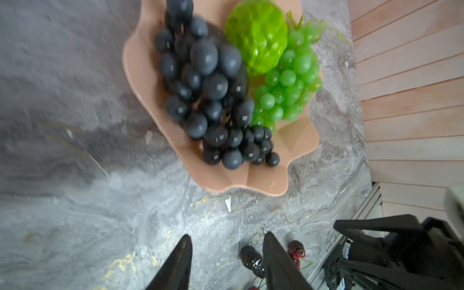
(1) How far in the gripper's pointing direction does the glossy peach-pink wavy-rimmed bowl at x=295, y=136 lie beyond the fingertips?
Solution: 158 mm.
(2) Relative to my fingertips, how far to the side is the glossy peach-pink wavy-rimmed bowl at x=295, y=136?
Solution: Right 102 mm.
